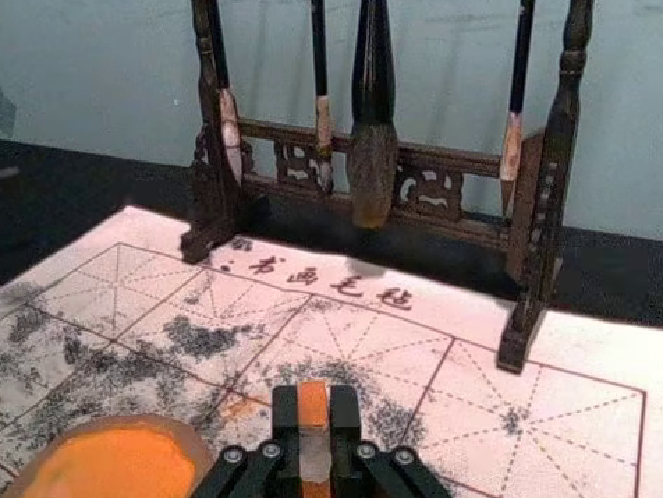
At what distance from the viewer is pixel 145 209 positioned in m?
0.527

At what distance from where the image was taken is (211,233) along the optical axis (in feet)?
1.460

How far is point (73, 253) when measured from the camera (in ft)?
1.520

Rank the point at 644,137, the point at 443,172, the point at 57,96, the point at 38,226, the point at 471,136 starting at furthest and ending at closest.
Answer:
the point at 57,96
the point at 38,226
the point at 471,136
the point at 644,137
the point at 443,172

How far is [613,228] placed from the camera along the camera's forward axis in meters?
0.442

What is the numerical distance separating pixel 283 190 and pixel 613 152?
0.804 feet

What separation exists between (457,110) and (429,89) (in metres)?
0.029

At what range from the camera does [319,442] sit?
148 millimetres

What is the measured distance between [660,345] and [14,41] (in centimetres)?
74.1

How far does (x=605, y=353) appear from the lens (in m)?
0.328

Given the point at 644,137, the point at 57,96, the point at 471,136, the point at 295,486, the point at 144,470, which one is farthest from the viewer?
the point at 57,96

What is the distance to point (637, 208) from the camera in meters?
0.427

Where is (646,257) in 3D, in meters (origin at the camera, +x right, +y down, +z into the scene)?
(0.226, 0.005, 0.411)

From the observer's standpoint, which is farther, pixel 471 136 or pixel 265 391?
pixel 471 136

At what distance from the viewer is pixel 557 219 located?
0.315 metres

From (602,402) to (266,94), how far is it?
38.2cm

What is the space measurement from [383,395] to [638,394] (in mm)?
132

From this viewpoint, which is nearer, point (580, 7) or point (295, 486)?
point (295, 486)

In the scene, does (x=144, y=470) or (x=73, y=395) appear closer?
(x=144, y=470)

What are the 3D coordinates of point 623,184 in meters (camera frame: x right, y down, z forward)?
(0.217, -0.048, 0.424)

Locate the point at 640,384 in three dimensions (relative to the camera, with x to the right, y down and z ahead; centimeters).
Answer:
(16.4, 7.2, 30.8)

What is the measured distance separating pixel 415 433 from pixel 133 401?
162 mm

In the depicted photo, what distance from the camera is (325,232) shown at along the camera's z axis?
0.467 m
